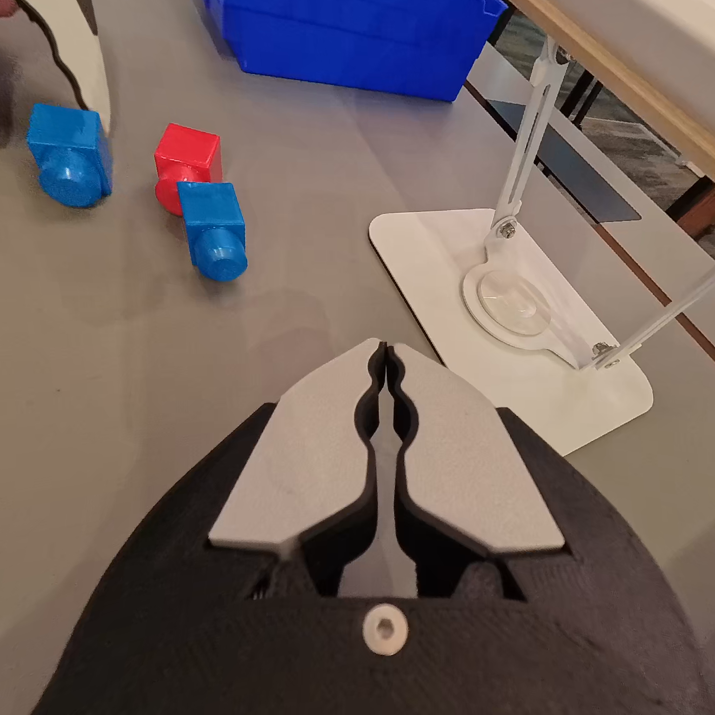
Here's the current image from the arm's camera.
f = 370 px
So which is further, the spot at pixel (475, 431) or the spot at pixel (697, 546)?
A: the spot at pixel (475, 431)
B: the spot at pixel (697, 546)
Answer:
B
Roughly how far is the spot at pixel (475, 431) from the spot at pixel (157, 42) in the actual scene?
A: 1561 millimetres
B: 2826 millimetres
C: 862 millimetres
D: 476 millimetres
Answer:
D
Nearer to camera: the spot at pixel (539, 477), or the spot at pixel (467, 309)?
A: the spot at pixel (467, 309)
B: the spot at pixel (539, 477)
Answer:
B
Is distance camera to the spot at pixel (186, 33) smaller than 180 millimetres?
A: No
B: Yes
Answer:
A
